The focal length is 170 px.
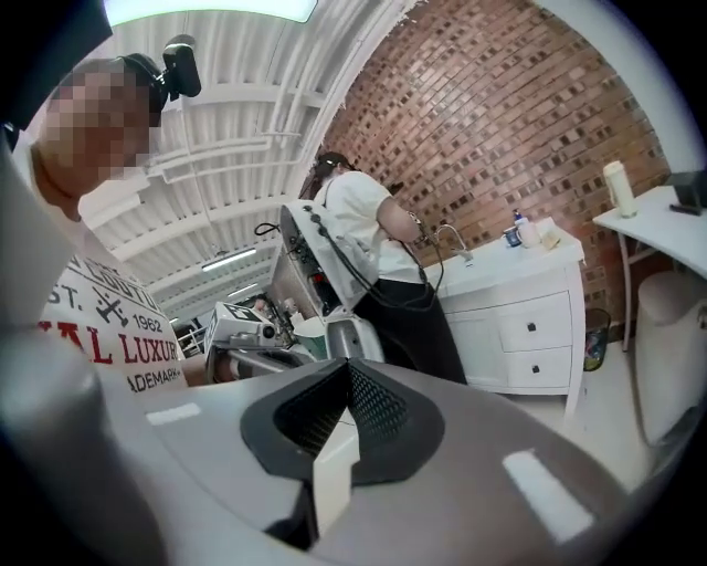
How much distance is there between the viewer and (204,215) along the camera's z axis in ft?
6.914

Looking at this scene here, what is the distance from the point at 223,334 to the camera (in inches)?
6.88

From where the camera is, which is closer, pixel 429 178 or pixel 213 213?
pixel 429 178

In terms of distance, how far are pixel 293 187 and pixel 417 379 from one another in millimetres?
3085

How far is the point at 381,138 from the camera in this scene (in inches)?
43.49

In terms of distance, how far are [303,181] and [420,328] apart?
2492 mm

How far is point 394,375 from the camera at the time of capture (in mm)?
76

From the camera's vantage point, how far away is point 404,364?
0.688 metres

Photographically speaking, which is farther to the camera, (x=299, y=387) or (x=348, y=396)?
(x=348, y=396)

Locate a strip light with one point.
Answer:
[225,262]

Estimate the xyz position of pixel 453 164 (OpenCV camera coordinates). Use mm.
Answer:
(625, -718, 829)

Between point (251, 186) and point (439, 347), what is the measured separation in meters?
3.220

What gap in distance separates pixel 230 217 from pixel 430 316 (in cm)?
327.8

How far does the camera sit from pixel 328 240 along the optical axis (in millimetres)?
486

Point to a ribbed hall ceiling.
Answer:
(255, 79)

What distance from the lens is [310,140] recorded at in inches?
62.80

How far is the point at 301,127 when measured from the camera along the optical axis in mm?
1688

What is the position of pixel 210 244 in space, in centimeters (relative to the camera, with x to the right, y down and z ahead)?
(-310.4, -73.4, 292.0)

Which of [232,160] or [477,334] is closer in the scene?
[477,334]
